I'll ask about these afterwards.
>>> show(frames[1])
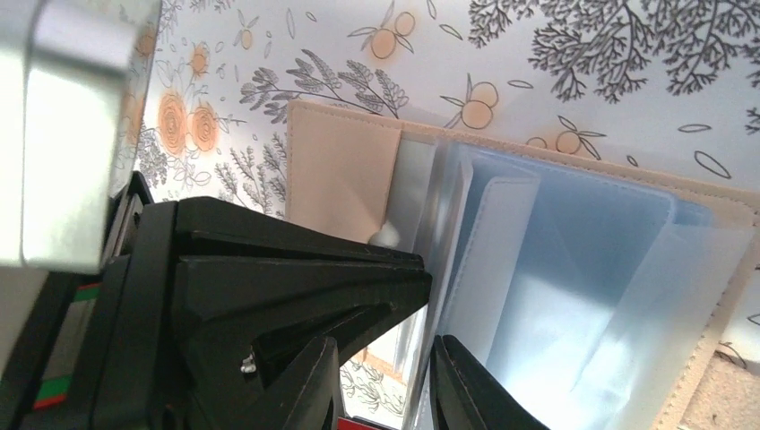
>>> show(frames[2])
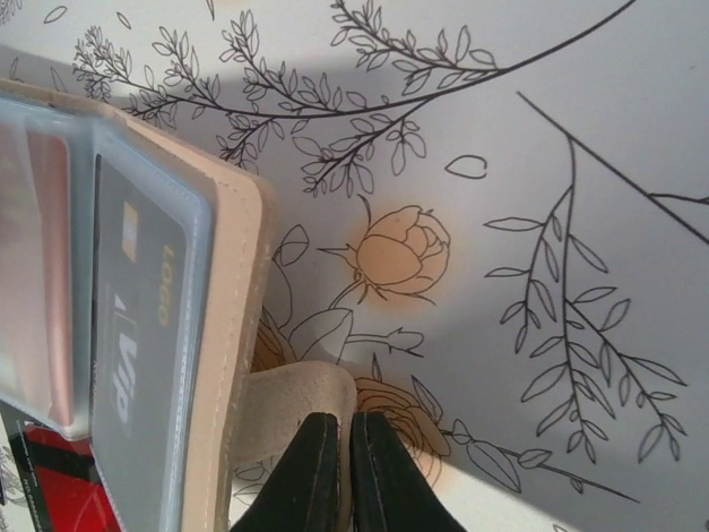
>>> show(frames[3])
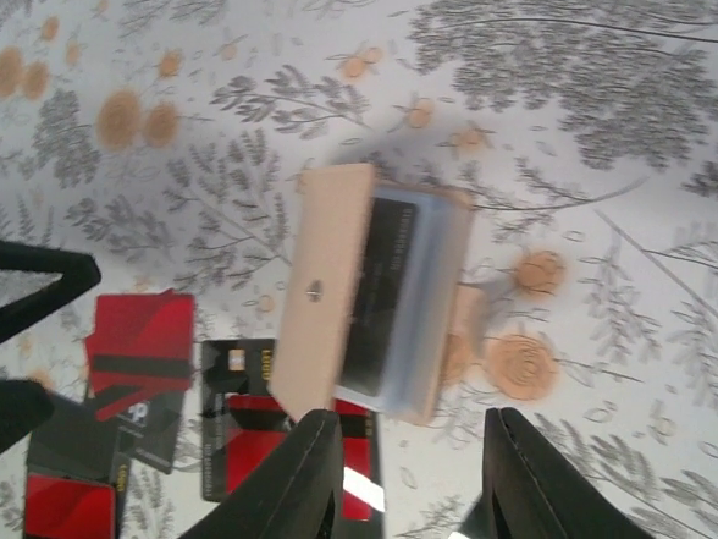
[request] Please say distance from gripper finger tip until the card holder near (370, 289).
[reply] 138mm
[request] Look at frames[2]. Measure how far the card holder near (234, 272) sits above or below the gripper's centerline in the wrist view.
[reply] 39mm up
